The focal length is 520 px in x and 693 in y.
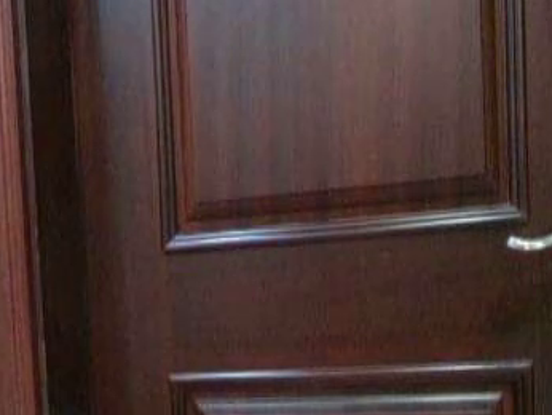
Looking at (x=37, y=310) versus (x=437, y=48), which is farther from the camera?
(x=437, y=48)

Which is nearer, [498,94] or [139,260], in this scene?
[498,94]

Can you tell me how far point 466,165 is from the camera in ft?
2.022

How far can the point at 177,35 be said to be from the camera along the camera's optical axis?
26.62 inches

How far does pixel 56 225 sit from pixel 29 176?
0.191 feet

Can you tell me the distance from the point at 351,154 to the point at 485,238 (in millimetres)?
172

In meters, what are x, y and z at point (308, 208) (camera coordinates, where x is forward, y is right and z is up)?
(0.642, 0.040, -0.002)

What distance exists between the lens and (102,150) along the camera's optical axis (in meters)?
0.683

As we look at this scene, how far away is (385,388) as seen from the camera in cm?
61.7

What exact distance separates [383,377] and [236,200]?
0.244 m

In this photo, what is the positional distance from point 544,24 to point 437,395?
33.8 centimetres

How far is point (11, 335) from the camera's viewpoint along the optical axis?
57.2cm

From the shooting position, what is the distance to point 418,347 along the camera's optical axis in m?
0.614

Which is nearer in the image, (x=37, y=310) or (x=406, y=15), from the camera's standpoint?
(x=37, y=310)

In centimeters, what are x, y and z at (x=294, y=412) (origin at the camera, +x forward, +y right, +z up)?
(63.2, 2.3, -19.2)

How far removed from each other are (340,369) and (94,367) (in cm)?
32.4

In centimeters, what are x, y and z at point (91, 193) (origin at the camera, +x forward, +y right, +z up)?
(68.3, -24.4, 1.3)

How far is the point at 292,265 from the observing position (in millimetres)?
642

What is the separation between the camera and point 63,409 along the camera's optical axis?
60.8cm

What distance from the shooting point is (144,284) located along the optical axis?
2.190 ft

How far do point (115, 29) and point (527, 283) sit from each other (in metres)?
0.558
